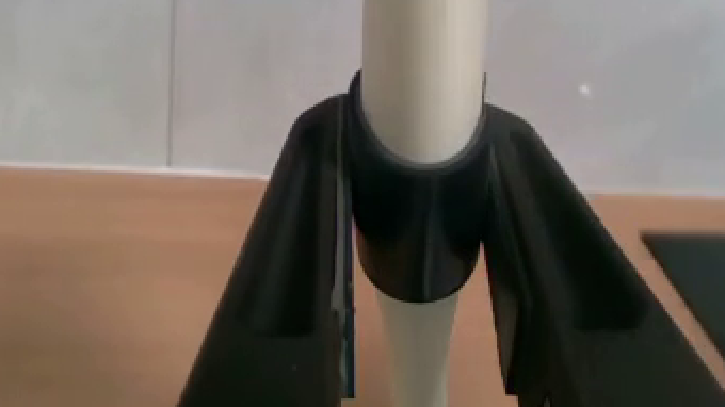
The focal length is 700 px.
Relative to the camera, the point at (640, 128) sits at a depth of 80 cm.
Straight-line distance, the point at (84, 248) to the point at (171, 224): 8 cm.
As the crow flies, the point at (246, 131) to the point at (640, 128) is 46 cm.
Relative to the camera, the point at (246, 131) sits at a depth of 71 cm.
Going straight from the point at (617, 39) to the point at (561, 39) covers 6 cm.
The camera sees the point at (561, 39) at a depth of 70 cm.
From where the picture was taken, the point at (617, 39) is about 71 cm away.
